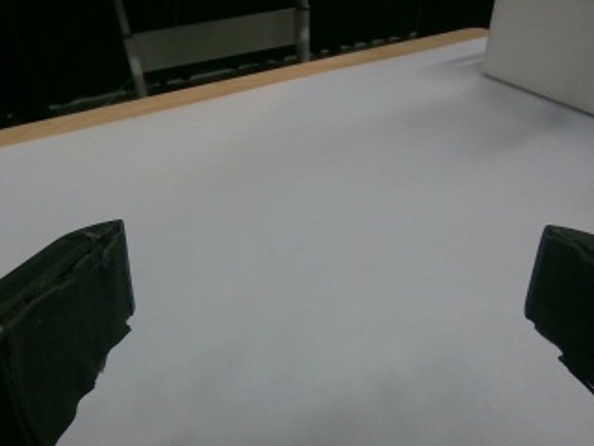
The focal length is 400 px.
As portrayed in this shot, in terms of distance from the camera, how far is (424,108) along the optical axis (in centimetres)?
39.6

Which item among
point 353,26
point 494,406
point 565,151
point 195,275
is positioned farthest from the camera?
point 353,26

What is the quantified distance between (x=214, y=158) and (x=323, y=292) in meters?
0.165

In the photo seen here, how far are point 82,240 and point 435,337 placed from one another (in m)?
0.170

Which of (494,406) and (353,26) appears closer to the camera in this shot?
(494,406)

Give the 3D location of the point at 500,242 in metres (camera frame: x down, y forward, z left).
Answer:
(0.012, 0.247, -0.124)

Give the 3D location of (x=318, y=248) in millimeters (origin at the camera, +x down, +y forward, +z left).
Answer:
(15, 246, -13)

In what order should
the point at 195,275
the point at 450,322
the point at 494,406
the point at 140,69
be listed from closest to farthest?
the point at 494,406 → the point at 450,322 → the point at 195,275 → the point at 140,69

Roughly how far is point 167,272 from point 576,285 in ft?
0.661

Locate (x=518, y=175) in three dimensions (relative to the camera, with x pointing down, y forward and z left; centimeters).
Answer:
(-3.5, 30.3, -16.6)

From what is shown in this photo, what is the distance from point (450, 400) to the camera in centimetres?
17.2

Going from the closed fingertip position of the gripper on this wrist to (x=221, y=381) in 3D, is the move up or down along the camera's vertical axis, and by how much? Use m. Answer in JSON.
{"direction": "down", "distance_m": 0.064}

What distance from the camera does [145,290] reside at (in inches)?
8.73

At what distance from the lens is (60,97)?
67.11 inches

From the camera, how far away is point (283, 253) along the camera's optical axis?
24.3 cm

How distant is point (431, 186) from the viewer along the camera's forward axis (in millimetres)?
294

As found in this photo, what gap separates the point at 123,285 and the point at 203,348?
0.391 ft

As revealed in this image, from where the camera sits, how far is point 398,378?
7.10 inches

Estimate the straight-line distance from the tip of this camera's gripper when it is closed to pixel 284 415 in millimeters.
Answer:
92

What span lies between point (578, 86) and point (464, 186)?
0.188 meters

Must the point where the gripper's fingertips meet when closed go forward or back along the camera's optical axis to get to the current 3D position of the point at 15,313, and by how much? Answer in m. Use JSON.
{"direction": "back", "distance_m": 0.058}

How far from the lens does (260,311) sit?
0.690 feet

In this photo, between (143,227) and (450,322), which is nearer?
(450,322)

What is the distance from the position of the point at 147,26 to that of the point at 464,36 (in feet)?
4.646

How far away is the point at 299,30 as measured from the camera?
1.802 meters

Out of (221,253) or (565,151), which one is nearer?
(221,253)

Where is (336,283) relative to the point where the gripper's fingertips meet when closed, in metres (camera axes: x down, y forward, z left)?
(0.026, 0.110, -0.014)
